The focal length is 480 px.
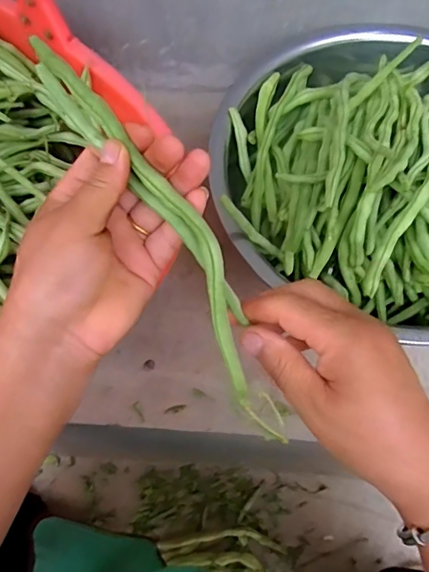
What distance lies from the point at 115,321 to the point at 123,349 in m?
0.254

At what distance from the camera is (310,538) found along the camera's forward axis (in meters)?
0.675

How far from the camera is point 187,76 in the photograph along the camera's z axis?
627 millimetres

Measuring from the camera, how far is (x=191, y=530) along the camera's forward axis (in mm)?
676

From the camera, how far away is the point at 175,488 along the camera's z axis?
70.2 cm

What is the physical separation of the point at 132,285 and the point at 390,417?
14.9cm

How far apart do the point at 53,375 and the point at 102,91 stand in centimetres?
30.3

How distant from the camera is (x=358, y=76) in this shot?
51.1cm

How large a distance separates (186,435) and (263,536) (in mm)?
179

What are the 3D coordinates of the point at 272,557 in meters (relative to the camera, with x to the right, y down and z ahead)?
(0.081, 0.383, 0.666)

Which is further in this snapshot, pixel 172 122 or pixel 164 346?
pixel 172 122

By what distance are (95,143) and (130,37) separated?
37.7cm

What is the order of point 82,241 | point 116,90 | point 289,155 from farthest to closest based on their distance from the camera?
point 289,155, point 116,90, point 82,241

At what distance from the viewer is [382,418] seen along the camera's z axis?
227 millimetres

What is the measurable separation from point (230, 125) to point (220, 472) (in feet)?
1.607

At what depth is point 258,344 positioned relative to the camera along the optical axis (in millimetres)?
263

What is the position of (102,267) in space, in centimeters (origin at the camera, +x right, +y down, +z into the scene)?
(-5.7, -0.9, 24.3)

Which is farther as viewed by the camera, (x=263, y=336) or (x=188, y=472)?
(x=188, y=472)

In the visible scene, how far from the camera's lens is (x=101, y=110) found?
0.257 metres

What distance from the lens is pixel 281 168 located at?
48.8 cm

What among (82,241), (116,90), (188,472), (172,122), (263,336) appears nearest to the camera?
(82,241)

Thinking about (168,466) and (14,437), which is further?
(168,466)

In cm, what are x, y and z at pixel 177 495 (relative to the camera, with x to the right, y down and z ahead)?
(-5.5, 31.1, 69.9)
